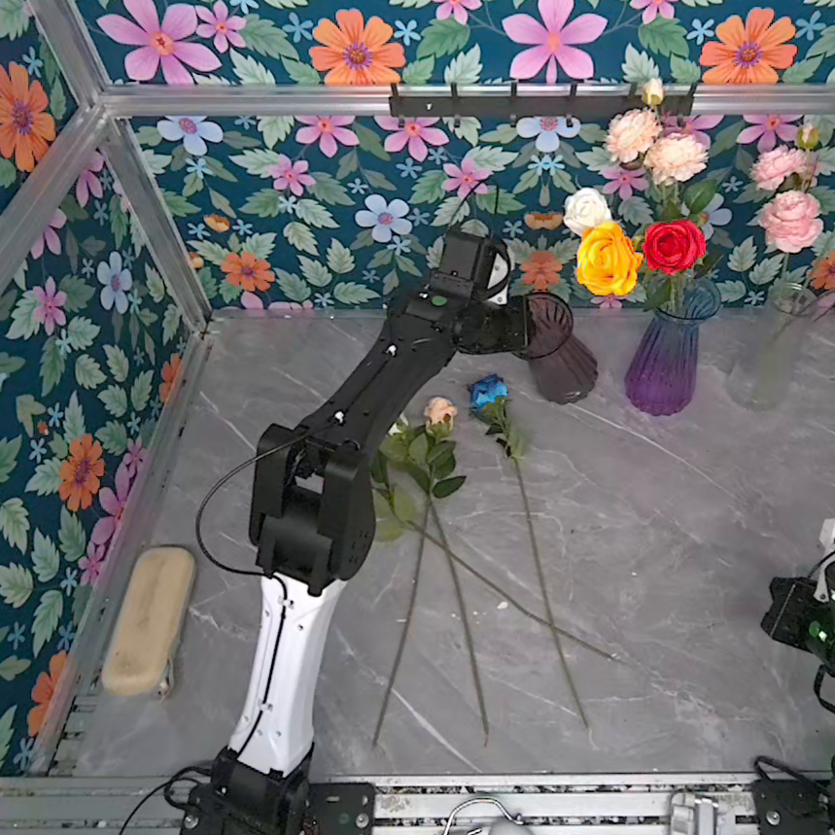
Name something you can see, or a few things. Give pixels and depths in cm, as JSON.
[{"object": "clear ribbed glass vase", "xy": [778, 354], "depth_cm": 102.7}, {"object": "purple glass vase", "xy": [663, 371], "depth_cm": 102.0}, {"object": "orange rose flower stem", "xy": [608, 261], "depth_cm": 70.0}, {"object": "white rosebud flower stem", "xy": [584, 207], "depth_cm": 74.5}, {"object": "cream rose flower bunch", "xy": [642, 136], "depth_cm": 88.0}, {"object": "pink carnation flower stem", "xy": [791, 213], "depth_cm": 87.4}]
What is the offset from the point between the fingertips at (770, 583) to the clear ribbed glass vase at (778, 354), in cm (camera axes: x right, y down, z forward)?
8.7, -27.3, 20.3
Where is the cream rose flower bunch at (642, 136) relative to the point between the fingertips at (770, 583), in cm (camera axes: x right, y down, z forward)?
-13.8, -53.6, 5.6
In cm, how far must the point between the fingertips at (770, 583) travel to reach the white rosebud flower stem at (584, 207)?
47.9
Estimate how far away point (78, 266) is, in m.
0.94
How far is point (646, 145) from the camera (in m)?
0.89
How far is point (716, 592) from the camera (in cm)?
91.7
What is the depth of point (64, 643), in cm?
90.7
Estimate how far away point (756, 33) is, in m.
0.89
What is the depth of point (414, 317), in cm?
71.6
